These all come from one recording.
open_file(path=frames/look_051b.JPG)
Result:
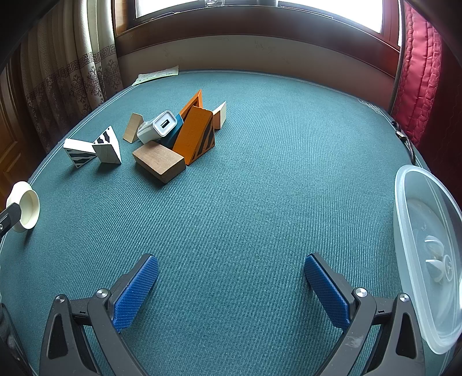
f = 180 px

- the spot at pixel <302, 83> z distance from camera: 13.9 in
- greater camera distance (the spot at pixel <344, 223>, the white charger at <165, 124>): the white charger at <165, 124>
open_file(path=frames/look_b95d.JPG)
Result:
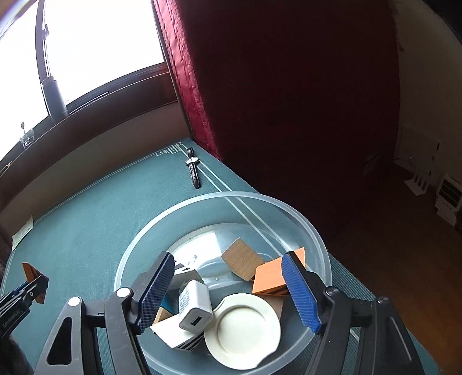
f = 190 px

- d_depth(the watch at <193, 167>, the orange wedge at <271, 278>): 9.0 in
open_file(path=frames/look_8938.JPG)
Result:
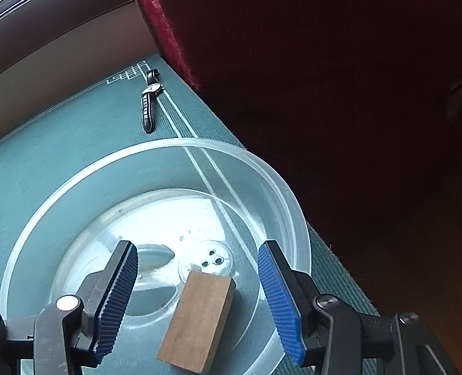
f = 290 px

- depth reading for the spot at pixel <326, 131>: 21.2 in
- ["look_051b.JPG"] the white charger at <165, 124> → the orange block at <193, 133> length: 1.5 in
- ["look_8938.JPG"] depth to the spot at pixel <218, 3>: 13.3 in
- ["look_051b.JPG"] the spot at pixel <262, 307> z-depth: 3.8 in
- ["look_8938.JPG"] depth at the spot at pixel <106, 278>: 3.5 in
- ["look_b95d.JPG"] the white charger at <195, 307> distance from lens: 4.8 in
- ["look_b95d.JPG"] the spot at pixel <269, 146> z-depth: 18.8 in
